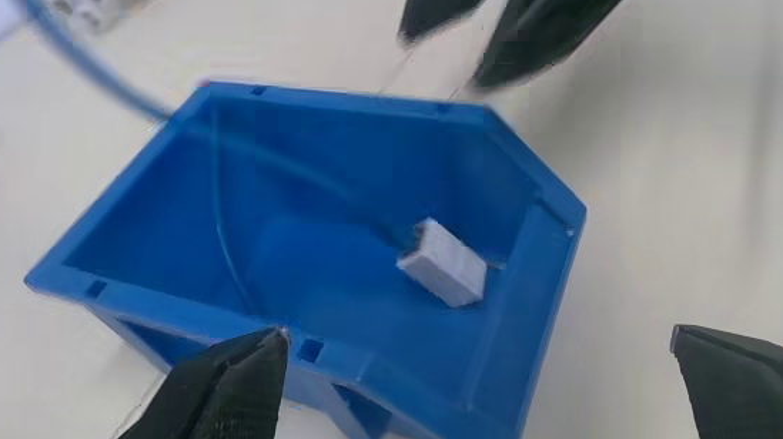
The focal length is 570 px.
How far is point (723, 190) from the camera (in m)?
0.278
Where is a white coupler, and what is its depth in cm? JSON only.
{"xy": [442, 261], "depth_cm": 23.7}
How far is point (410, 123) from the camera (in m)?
0.225
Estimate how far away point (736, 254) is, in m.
0.255
